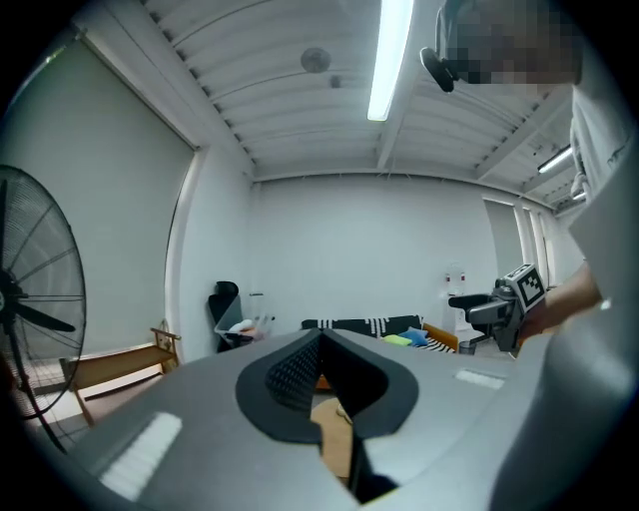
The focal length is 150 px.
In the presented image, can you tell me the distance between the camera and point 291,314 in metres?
1.873

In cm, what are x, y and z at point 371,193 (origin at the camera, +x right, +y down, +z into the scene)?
(76.0, -90.8, 207.7)

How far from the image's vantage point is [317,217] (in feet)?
6.831

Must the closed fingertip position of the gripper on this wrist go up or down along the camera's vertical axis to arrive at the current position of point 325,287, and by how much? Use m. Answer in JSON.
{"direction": "down", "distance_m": 0.378}

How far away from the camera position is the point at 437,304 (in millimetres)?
1732

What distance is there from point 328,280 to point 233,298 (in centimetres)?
117.9

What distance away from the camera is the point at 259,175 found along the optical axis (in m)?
2.107

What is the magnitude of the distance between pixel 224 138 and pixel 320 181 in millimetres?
1437

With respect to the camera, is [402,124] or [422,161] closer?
[402,124]

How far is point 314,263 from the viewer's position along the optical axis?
196.9 centimetres

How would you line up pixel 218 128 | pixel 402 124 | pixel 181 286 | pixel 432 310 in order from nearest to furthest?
pixel 181 286 → pixel 218 128 → pixel 402 124 → pixel 432 310

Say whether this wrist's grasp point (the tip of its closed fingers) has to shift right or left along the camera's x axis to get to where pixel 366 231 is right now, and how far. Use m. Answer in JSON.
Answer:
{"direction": "right", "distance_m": 0.624}

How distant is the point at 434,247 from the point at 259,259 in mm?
2513

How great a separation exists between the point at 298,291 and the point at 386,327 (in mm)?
1216

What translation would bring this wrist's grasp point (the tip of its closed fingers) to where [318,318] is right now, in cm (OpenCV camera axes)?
(-3.8, 77.3, 173.1)

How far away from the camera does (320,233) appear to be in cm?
203.6

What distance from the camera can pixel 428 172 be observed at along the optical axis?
6.106 ft

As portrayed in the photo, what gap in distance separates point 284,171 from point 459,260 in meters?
2.975

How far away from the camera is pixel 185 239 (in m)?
1.046

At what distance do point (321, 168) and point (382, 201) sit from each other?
1.005 metres

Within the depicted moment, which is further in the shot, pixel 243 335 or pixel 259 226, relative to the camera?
pixel 259 226

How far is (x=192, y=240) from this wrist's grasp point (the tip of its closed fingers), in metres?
1.559

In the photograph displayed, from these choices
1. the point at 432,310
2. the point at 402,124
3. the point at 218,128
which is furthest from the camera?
the point at 432,310

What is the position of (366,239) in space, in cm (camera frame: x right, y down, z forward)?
(62.4, -20.7, 197.0)

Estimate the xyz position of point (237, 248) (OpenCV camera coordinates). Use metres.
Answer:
(-1.082, -0.083, 1.818)

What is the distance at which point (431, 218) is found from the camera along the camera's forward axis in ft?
6.343

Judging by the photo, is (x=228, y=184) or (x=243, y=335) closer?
(x=243, y=335)
